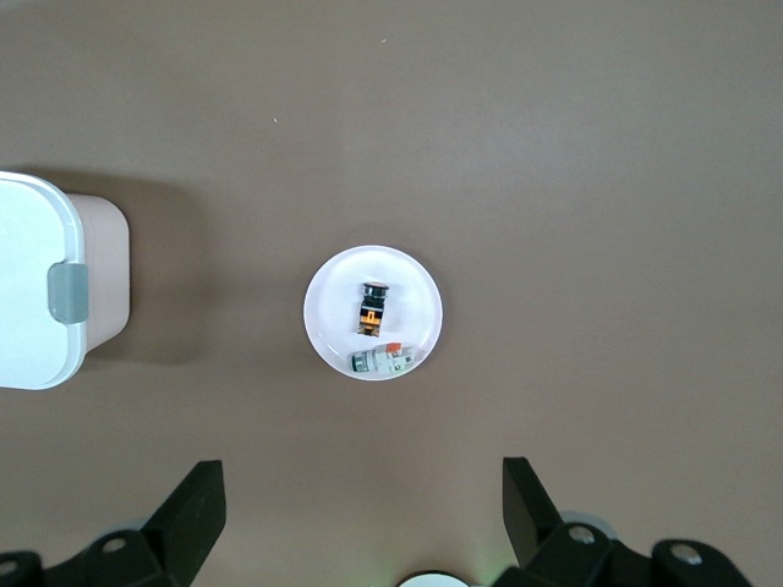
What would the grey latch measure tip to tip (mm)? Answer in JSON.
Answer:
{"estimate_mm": 64}
